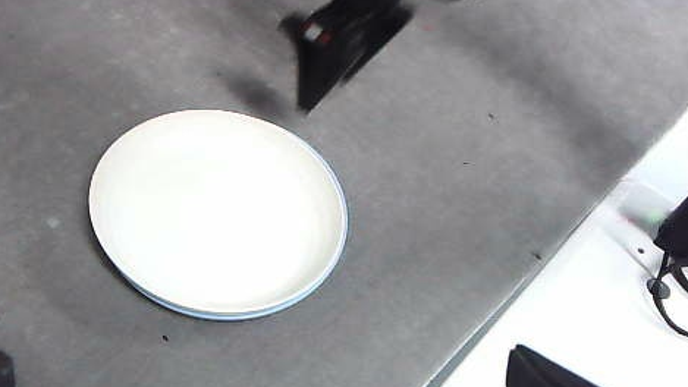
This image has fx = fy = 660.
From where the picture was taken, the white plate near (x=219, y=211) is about 22.0 in away.
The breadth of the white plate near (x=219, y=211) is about 8.3 in.
